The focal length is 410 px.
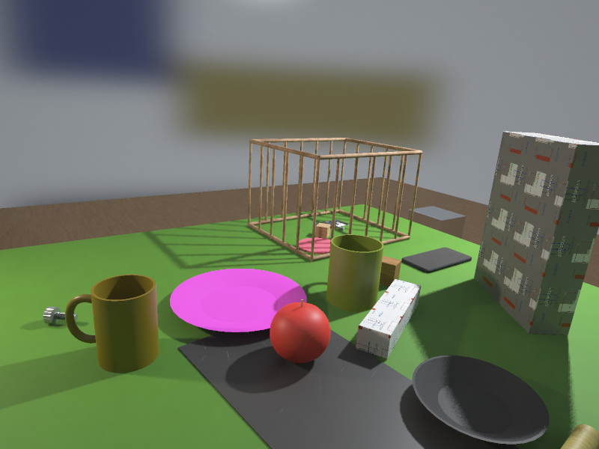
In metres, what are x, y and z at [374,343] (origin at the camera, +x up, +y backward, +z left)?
(-0.161, -0.559, -0.100)

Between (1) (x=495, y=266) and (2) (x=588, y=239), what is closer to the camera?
(2) (x=588, y=239)

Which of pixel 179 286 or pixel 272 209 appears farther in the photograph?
pixel 272 209

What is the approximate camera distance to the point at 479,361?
525 millimetres

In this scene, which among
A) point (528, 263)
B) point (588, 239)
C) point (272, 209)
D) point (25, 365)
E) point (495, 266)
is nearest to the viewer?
point (25, 365)

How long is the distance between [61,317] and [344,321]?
412mm

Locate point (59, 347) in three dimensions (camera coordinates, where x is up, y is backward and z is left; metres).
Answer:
(-0.161, -0.542, 0.314)

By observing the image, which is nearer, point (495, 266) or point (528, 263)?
point (528, 263)

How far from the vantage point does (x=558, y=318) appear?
24.94 inches

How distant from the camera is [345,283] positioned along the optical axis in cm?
66.6

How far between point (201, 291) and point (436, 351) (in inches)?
14.94

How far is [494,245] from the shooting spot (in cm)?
75.9

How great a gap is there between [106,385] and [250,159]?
25.55 inches

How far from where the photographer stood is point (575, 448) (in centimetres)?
39.6

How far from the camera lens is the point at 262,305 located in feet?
2.19

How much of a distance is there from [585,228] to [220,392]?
544 mm

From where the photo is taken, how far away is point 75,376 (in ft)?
1.61

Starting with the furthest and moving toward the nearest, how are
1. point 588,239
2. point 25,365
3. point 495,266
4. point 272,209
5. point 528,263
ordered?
point 272,209 > point 495,266 > point 528,263 > point 588,239 > point 25,365

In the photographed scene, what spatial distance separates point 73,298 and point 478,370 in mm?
507

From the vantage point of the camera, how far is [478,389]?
0.50m

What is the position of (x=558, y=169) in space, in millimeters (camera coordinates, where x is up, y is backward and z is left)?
(78, -588, -368)

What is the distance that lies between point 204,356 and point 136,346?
0.09 meters

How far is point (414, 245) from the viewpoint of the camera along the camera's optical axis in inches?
39.46
